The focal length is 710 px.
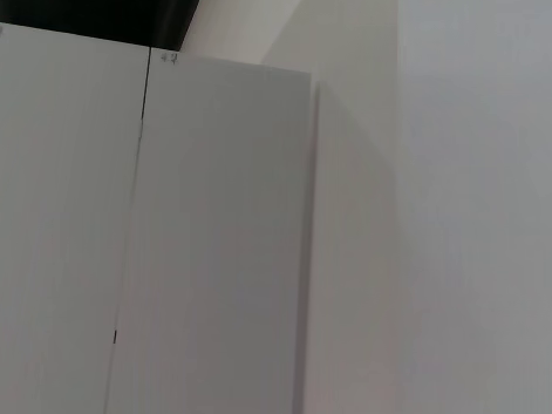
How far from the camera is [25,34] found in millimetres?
1488

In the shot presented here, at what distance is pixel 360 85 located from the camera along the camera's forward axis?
4.400 ft

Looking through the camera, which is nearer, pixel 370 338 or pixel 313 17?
pixel 370 338

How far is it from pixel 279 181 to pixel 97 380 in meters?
0.553

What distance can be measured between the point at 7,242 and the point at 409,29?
860 millimetres

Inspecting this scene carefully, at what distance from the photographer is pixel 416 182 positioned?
105.5 centimetres

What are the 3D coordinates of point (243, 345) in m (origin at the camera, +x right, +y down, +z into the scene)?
(-0.067, 0.282, 1.451)

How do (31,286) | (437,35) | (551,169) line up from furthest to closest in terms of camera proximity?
1. (31,286)
2. (437,35)
3. (551,169)

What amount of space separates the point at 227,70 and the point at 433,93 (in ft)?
2.167

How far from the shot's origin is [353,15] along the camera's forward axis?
1402 mm

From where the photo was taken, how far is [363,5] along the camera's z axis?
4.434 ft

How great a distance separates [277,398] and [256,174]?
47.2cm

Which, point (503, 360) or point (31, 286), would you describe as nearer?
point (503, 360)

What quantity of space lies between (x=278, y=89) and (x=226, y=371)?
0.630 m

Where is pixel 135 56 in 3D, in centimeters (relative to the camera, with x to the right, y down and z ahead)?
(-30.6, -32.7, 154.3)

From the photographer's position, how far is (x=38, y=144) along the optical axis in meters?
1.455

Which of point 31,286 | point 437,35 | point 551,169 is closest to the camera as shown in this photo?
point 551,169

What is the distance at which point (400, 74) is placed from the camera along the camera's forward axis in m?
1.143

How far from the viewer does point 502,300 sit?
0.835 meters

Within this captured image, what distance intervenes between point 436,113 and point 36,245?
2.725 ft

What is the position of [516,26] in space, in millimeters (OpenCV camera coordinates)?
(293, -221, 868)

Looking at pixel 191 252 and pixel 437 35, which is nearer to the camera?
pixel 437 35

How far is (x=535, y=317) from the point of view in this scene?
2.553ft
